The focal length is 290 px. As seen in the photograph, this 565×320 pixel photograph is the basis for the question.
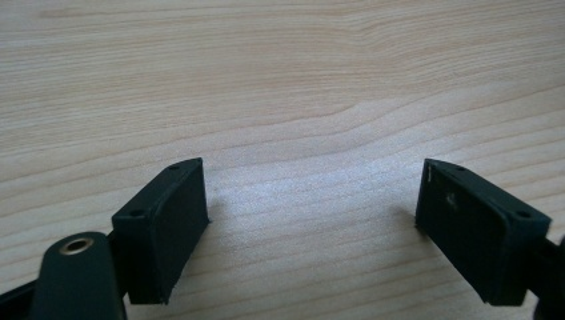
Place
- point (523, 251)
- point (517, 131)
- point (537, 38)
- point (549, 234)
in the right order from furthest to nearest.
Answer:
point (537, 38)
point (517, 131)
point (549, 234)
point (523, 251)

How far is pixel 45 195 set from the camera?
0.109m

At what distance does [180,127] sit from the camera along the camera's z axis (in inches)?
4.87

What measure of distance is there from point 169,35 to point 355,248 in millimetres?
138

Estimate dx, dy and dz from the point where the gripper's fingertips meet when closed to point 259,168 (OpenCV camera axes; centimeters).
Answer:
(-1.9, -0.4, 0.1)

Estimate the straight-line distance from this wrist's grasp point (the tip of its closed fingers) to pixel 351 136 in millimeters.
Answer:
27

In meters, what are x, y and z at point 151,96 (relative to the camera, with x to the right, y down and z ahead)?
(-0.060, -0.029, 0.132)

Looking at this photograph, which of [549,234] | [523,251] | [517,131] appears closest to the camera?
[523,251]

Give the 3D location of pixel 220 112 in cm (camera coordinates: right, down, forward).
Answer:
(-2.7, -2.1, 12.7)

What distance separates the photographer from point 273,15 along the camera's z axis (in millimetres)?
159

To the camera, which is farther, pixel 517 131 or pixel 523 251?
pixel 517 131

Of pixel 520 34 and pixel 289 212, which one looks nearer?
pixel 289 212

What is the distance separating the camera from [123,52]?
145mm

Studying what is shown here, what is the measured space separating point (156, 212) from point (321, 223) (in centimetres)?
5.9

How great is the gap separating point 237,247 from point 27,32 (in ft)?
0.532

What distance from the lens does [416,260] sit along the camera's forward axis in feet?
0.322

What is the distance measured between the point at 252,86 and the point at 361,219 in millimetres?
77

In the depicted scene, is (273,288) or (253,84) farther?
(253,84)

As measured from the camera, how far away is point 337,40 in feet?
0.492

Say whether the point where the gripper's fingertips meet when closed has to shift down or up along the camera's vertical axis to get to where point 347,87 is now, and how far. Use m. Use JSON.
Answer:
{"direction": "up", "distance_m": 0.041}

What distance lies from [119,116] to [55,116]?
2.8cm

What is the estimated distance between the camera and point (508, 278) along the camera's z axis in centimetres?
6.4

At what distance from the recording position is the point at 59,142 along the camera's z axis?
0.120 meters

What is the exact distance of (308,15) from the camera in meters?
0.160

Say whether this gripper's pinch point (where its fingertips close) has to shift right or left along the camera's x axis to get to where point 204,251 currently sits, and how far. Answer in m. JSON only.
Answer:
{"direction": "left", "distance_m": 0.037}

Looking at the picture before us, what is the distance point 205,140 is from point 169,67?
4.8cm

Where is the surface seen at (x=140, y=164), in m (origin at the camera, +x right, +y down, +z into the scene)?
(-0.057, 0.002, 0.115)
